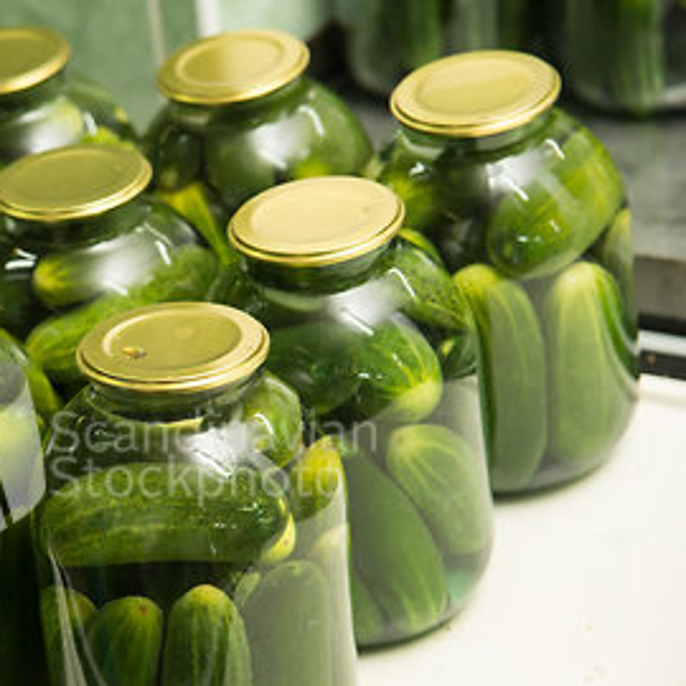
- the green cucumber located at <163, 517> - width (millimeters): 44
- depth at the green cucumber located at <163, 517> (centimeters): 113.9
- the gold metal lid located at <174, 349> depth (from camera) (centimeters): 116.3
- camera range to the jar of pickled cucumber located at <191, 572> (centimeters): 114.2
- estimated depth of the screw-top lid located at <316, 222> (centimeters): 125.2
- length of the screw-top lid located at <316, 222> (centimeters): 8.8
